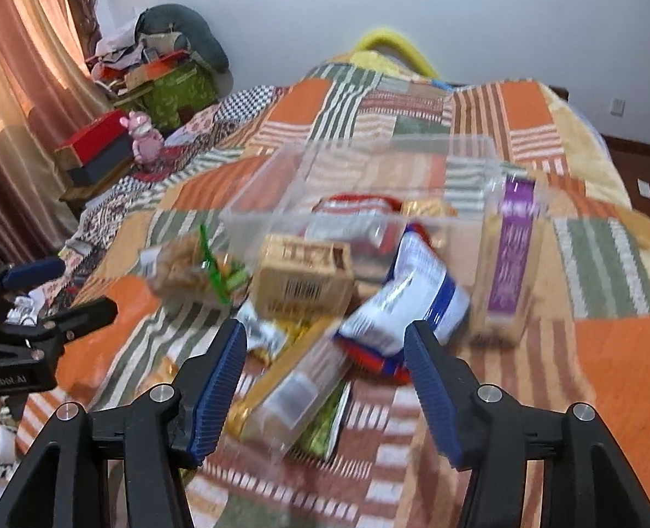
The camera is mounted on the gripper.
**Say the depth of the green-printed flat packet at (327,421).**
~0.196 m

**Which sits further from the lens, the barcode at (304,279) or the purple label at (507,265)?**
the barcode

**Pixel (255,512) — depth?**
~0.166 m

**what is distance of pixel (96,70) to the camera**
~1.370 m

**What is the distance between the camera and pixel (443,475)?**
~0.161 m

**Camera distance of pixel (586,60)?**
~1.018 m

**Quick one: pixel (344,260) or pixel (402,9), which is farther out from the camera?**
pixel (402,9)

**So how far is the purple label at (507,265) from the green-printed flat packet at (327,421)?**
~0.153 m

